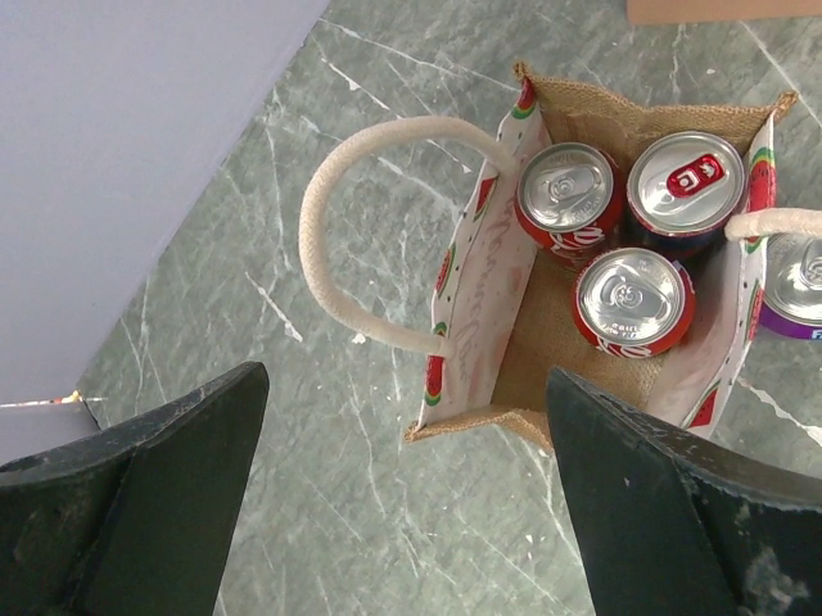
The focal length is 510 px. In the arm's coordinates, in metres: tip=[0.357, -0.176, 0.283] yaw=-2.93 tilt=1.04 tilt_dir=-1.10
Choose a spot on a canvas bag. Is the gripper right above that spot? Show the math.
Canvas bag: at (504, 327)
Going straight down, the gripper lands at: (555, 373)
Gap right in the picture ~ -0.035 m
Gap up in the picture ~ 0.036 m
Picture right, in the arm's axes = (cos(yaw), sin(yaw)) = (cos(-2.93), sin(-2.93)) = (-0.978, -0.210)
Picture up, in the arm's axes = (-sin(yaw), cos(yaw)) = (0.210, -0.978)
Move = gap right * picture right + gap up * picture up = -0.035 * (-0.978, -0.210) + 0.036 * (0.210, -0.978) = (0.042, -0.028) m
Target = tip + move = (0.357, -0.176) + (0.042, -0.028) = (0.399, -0.204) m
Distance to move = sqrt(0.042**2 + (-0.028)**2) = 0.050 m
Lined up (within 0.02 m)? 0.050 >= 0.02, so no
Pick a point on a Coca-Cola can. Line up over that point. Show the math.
Coca-Cola can: at (569, 191)
Going straight down, the gripper lands at: (555, 373)
Gap right in the picture ~ 0.029 m
Gap up in the picture ~ 0.104 m
Picture right, in the arm's axes = (cos(yaw), sin(yaw)) = (cos(-2.93), sin(-2.93)) = (-0.978, -0.210)
Picture up, in the arm's axes = (-sin(yaw), cos(yaw)) = (0.210, -0.978)
Move = gap right * picture right + gap up * picture up = 0.029 * (-0.978, -0.210) + 0.104 * (0.210, -0.978) = (-0.007, -0.108) m
Target = tip + move = (0.357, -0.176) + (-0.007, -0.108) = (0.350, -0.284) m
Distance to move = sqrt((-0.007)**2 + (-0.108)**2) = 0.108 m
Lined up before the move (within 0.02 m)? 0.108 >= 0.02, so no
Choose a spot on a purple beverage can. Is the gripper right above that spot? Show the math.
Purple beverage can: at (791, 307)
Going straight down, the gripper lands at: (555, 373)
Gap right in the picture ~ 0.131 m
Gap up in the picture ~ 0.033 m
Picture right, in the arm's axes = (cos(yaw), sin(yaw)) = (cos(-2.93), sin(-2.93)) = (-0.978, -0.210)
Picture up, in the arm's axes = (-sin(yaw), cos(yaw)) = (0.210, -0.978)
Move = gap right * picture right + gap up * picture up = 0.131 * (-0.978, -0.210) + 0.033 * (0.210, -0.978) = (-0.121, -0.060) m
Target = tip + move = (0.357, -0.176) + (-0.121, -0.060) = (0.236, -0.236) m
Distance to move = sqrt((-0.121)**2 + (-0.060)**2) = 0.135 m
Lined up (within 0.02 m)? 0.135 >= 0.02, so no
